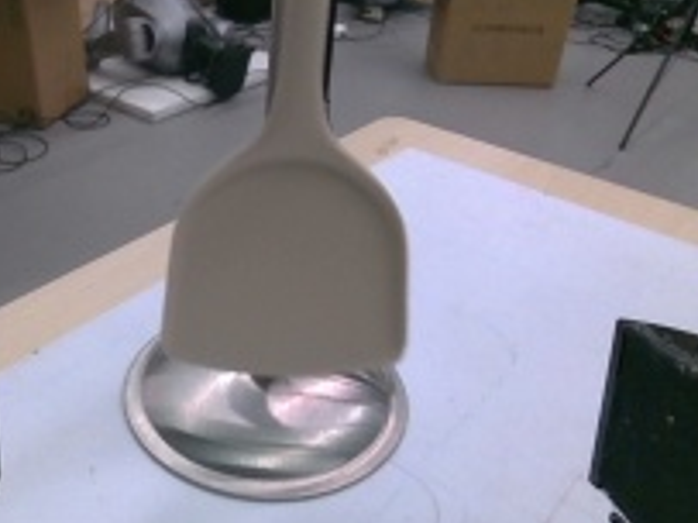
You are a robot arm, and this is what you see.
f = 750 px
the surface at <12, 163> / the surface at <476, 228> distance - 1718 mm.
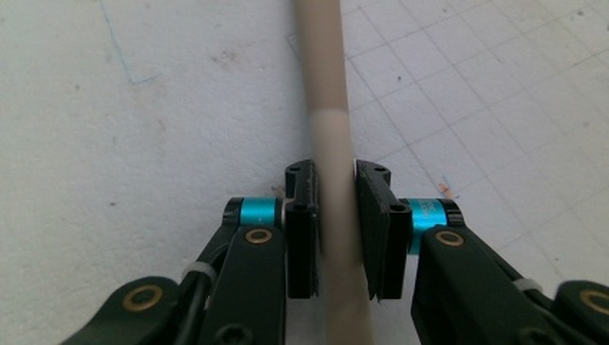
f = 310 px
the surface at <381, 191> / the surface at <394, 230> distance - 12 mm.
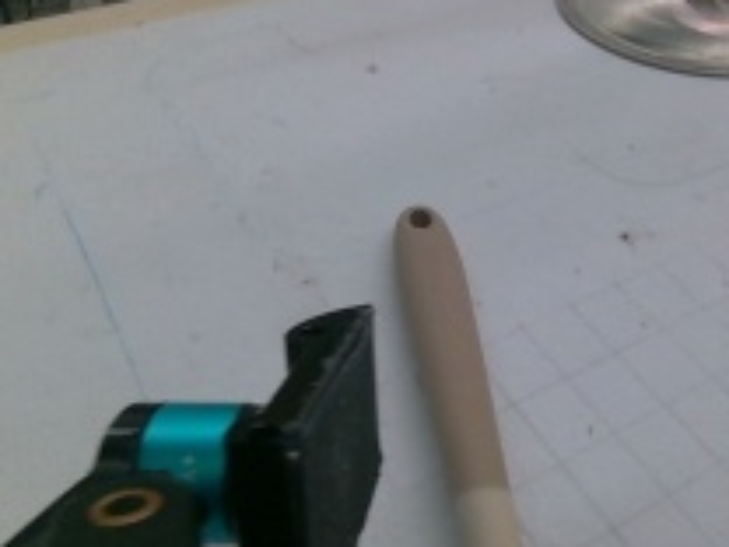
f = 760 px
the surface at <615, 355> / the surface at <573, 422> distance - 31 mm.
